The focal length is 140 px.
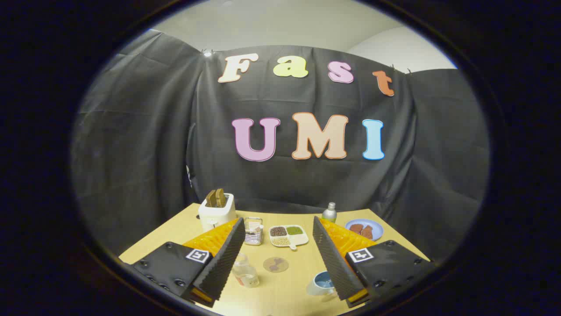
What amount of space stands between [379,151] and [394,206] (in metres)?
0.535

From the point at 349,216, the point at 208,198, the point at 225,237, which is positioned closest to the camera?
the point at 225,237

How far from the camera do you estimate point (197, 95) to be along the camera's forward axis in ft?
2.471

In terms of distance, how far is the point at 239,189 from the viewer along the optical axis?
86.6cm

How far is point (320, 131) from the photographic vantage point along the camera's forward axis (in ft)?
2.726

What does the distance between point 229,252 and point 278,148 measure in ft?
2.554

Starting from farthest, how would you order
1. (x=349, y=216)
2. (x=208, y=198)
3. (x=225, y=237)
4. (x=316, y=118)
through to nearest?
1. (x=316, y=118)
2. (x=349, y=216)
3. (x=208, y=198)
4. (x=225, y=237)

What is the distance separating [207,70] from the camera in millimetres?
738

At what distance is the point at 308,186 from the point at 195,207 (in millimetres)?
716

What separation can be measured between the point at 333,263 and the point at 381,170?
1.002 m

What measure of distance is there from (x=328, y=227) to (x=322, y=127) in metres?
0.808

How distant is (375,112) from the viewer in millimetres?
820

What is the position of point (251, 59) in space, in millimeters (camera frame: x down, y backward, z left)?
(-889, -768, 247)

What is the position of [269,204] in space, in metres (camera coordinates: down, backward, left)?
(0.294, -0.872, 0.094)

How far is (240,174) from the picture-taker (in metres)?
0.856

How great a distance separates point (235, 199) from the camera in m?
0.872

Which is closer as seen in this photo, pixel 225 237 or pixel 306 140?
pixel 225 237

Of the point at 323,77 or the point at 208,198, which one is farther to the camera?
the point at 323,77

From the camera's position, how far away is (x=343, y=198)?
2.855ft

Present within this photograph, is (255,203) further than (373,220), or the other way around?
(255,203)

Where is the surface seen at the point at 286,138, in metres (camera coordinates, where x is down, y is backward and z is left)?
(-0.167, -0.834, -0.013)

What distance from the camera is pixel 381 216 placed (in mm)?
844

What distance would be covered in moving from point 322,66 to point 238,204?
125.5cm
